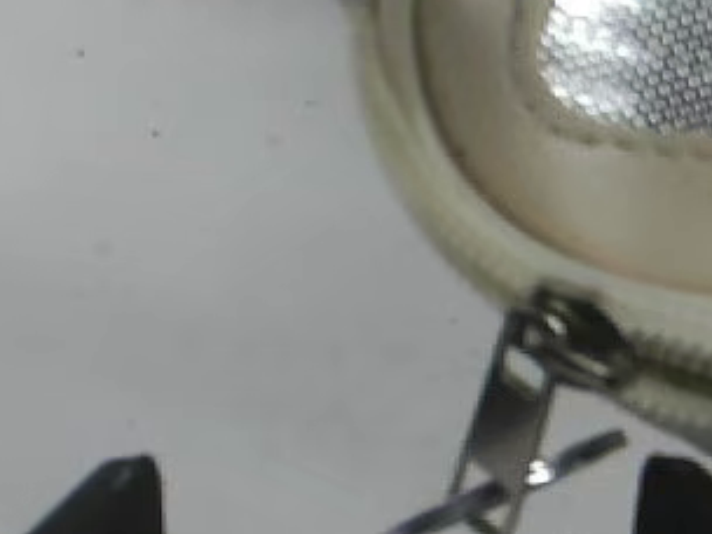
Q1. Say the depth of the spot at x=425, y=188.
A1. That's 4.5 inches.

Q2. I'd like the distance from the camera to the spot at x=617, y=233.
A2. 4.1 inches from the camera.

Q3. Find the depth of the spot at x=518, y=516.
A3. 10.0 inches from the camera.

Q4. Could you estimate how far the spot at x=134, y=244 is from the camera?
A4. It's about 11.7 inches away.

Q5. What's the z-distance of the spot at x=612, y=389 from the camera?
A5. Approximately 4.2 inches.

